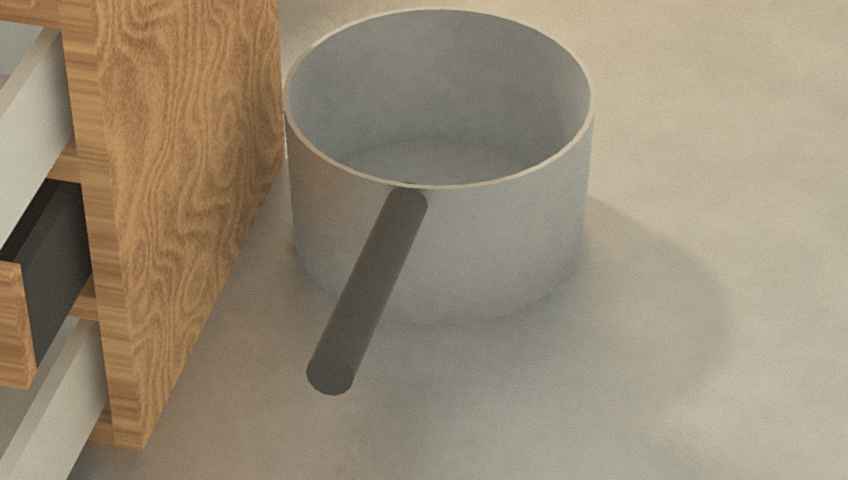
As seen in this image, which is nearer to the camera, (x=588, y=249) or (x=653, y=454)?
(x=653, y=454)

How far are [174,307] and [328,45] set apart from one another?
0.193 meters

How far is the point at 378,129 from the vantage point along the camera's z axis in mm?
1254

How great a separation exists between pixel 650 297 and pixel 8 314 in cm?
38.4

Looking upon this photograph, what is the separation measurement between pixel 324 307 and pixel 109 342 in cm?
16.2

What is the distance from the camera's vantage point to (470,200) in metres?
1.091

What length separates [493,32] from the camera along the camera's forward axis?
1.215m

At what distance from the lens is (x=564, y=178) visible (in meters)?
1.120

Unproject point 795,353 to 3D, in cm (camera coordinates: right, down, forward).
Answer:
(19.8, 6.0, 112.8)

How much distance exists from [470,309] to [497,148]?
0.500 ft

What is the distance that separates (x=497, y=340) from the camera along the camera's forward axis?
3.729 ft

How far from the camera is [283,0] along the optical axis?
139.3 centimetres

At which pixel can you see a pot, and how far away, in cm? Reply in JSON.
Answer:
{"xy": [434, 131], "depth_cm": 126.5}

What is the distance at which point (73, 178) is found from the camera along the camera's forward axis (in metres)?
0.968

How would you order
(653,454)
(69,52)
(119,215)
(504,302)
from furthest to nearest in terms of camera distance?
(504,302)
(653,454)
(119,215)
(69,52)

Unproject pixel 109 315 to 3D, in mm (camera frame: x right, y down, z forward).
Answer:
(-151, 36, 1017)

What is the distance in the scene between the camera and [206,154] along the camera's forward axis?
1102 millimetres

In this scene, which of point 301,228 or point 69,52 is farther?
point 301,228
